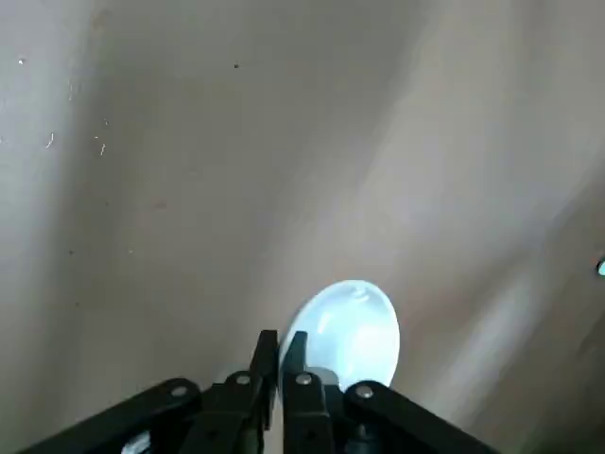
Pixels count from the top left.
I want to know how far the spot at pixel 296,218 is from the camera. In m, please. Around 0.415 m
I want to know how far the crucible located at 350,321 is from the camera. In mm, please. Around 164 mm
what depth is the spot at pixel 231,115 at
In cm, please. Around 34.5 cm
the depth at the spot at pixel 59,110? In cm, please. Around 29.5 cm
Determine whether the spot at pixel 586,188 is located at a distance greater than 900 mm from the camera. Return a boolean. False
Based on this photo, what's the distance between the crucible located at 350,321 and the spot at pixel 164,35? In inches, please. Around 11.0 in
